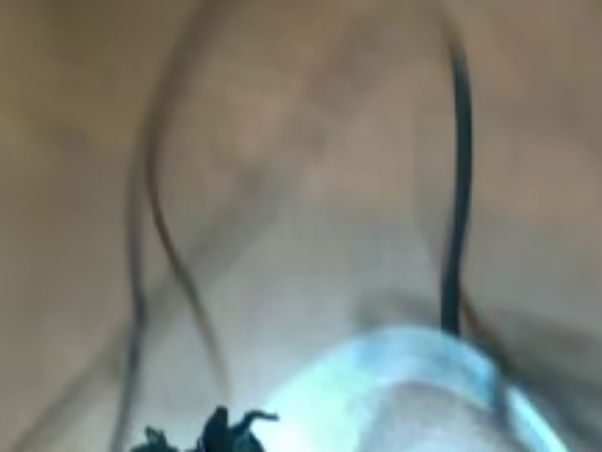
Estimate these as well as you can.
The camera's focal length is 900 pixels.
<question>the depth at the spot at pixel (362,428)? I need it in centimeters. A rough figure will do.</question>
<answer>Approximately 39 cm.</answer>
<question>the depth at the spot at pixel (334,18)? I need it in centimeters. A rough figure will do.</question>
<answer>Approximately 39 cm.</answer>
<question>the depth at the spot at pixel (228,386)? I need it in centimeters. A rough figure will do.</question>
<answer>Approximately 41 cm.</answer>
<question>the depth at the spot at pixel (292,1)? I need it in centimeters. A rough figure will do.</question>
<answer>Approximately 39 cm.</answer>
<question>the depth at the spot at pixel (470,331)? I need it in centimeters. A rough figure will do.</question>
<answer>Approximately 38 cm.</answer>
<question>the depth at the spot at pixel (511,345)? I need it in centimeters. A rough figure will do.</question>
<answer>Approximately 38 cm.</answer>
